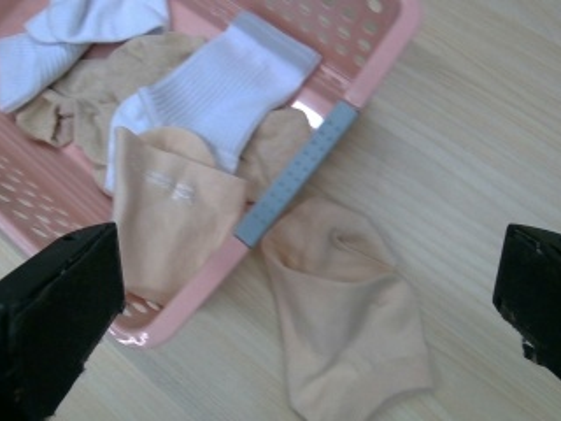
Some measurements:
20 cm — is the point at (253, 167) closer than that to the camera?
no

If I'm looking through this camera, how far away is the white sock at pixel (227, 83)?
around 25.4 cm

Find the distance between the point at (340, 207) and the tan sock at pixel (346, 307).
around 6.0 cm

How much distance separates the camera from the tan sock at pixel (346, 307)?
around 22.8 cm

What's the camera depth reading for the point at (340, 207)?
around 23.1 cm

So how far is the point at (430, 381) from the white sock at pixel (227, 83)?
around 22.5 cm

Am I right that the point at (326, 190) is closer to the camera than the point at (270, 218), or not?
no

